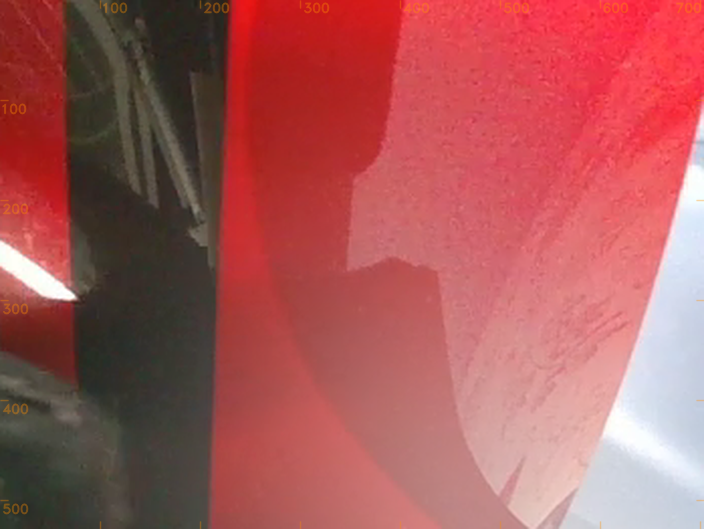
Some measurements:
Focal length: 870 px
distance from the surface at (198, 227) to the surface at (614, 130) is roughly 32 mm
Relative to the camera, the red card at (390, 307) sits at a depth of 66 mm.
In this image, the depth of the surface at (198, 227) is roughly 60 mm.
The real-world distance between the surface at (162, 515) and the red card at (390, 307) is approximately 25 mm.
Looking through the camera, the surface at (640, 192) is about 69 mm away.
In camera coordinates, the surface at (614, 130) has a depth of 66 mm.
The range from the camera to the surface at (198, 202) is 59 mm.
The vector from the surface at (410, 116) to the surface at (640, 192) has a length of 21 mm.
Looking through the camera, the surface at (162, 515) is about 68 mm away.
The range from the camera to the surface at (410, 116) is 61 mm.
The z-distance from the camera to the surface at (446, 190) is 64 mm.
